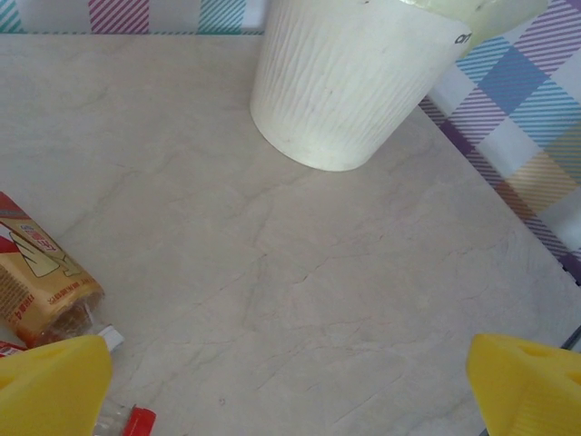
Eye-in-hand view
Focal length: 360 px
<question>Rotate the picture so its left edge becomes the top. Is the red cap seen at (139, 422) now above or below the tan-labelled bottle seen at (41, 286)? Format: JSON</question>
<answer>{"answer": "below"}</answer>
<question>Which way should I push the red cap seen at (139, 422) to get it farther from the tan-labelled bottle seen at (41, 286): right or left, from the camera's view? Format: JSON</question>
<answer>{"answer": "right"}</answer>
